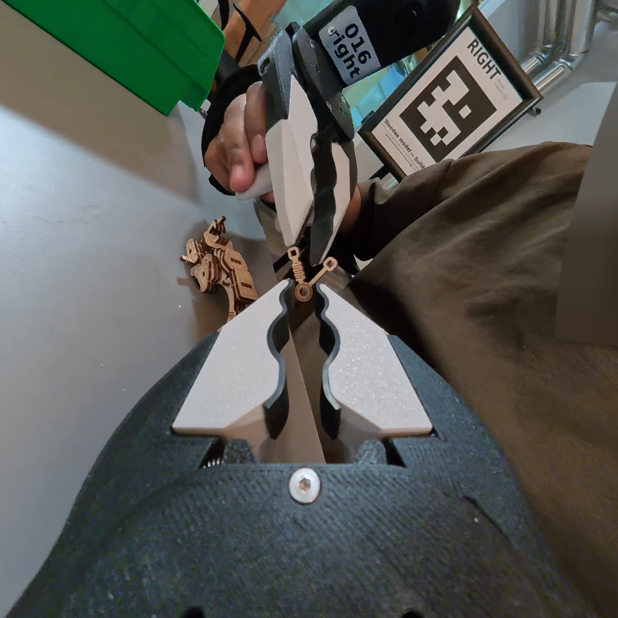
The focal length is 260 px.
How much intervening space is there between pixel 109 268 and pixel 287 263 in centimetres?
30.0

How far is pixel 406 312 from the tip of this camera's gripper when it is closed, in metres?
0.150

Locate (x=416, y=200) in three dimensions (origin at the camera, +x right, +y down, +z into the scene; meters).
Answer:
(0.150, -0.152, 0.362)

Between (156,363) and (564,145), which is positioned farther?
(564,145)

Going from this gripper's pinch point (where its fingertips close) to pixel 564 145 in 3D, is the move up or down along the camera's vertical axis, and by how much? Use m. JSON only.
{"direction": "up", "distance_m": 0.157}

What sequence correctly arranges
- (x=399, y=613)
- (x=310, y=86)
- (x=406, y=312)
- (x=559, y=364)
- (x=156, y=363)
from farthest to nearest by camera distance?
(x=406, y=312) → (x=559, y=364) → (x=310, y=86) → (x=156, y=363) → (x=399, y=613)

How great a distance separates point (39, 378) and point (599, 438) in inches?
11.83

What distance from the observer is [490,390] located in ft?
0.652

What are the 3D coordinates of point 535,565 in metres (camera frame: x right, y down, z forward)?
(0.038, 0.043, 0.044)

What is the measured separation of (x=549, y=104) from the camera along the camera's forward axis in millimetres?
2283

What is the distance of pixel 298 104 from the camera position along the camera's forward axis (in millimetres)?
147

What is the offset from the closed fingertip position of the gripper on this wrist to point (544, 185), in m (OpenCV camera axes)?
(0.236, -0.110, 0.107)

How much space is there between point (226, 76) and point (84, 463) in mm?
2094

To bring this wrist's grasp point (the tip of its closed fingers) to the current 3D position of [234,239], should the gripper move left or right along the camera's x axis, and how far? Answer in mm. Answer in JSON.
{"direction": "left", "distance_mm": 76}

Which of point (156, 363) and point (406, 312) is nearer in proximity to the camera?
point (156, 363)

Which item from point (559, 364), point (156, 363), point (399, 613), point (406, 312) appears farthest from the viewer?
point (406, 312)

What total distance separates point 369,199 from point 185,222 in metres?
0.286

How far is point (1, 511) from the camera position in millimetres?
80

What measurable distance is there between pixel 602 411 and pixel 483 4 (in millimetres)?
3447

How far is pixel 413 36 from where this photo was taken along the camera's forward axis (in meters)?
0.163

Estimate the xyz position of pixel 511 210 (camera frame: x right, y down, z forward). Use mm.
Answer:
(206, -101, 264)

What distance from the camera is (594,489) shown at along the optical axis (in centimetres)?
15.5

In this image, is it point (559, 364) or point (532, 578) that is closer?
point (532, 578)

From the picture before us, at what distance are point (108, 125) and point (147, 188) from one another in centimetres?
6.4

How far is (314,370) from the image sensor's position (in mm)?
255

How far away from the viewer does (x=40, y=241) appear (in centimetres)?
12.8

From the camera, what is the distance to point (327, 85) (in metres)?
0.181
